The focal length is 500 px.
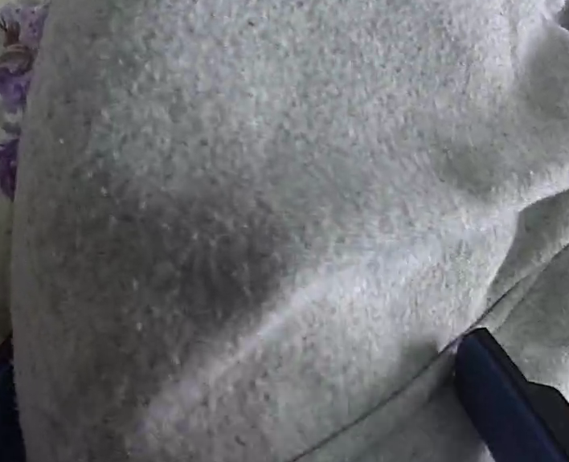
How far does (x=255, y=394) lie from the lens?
2.70 inches

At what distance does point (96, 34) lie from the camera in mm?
70

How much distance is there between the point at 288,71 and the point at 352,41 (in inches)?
0.69

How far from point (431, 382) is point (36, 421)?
0.243ft

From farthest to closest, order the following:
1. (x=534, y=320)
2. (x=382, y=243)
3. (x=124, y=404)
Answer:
1. (x=534, y=320)
2. (x=382, y=243)
3. (x=124, y=404)

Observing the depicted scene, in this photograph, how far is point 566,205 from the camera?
0.466ft

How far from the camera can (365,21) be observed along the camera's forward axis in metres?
0.093

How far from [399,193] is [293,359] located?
0.036m

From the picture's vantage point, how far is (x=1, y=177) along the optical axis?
3.63 inches

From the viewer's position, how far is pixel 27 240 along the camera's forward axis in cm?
6.8

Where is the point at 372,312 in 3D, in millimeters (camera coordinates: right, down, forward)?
(15, 14, 85)

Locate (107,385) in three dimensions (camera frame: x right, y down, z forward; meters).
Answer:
(-0.022, 0.020, 0.059)

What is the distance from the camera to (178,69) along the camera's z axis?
0.241 feet

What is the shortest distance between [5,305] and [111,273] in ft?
0.142

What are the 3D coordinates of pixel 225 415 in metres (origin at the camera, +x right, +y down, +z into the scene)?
(-0.008, 0.026, 0.065)

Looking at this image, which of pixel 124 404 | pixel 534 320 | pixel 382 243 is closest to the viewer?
pixel 124 404

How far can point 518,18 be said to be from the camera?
125 millimetres

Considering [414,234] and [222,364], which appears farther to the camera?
[414,234]

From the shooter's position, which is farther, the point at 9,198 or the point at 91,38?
the point at 9,198

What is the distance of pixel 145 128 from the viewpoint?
0.070m

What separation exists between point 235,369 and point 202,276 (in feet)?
0.045

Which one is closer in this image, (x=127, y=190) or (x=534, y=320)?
(x=127, y=190)

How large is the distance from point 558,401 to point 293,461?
49 millimetres
